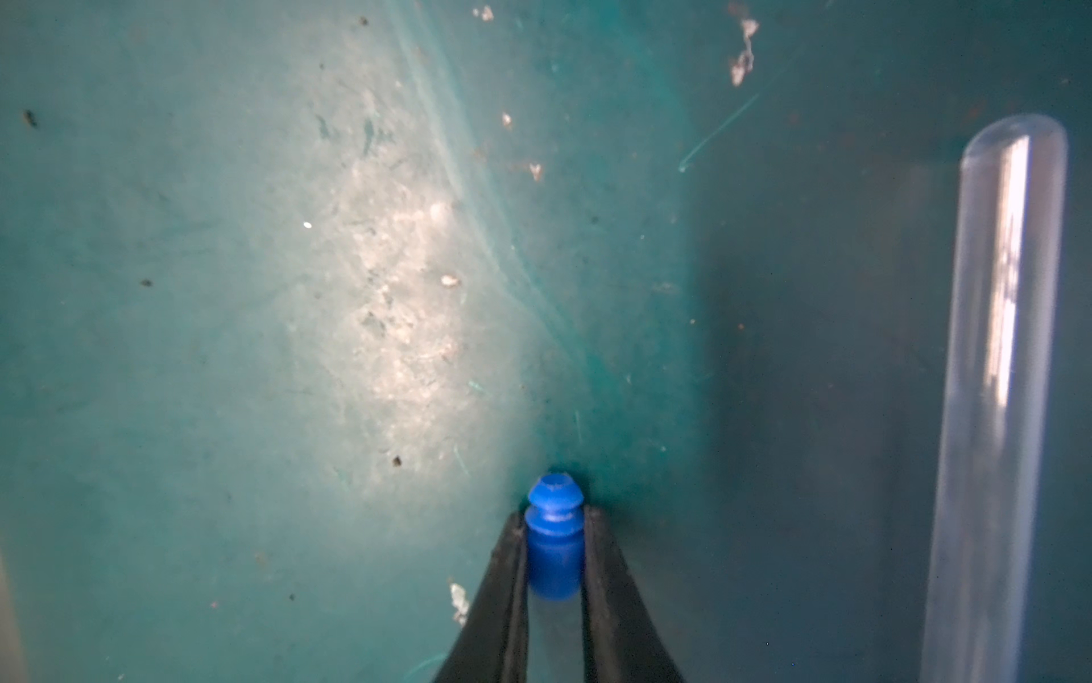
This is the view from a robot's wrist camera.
Before I do anything, I need to know how wide the blue stopper @ (555, 513) is. 12 mm
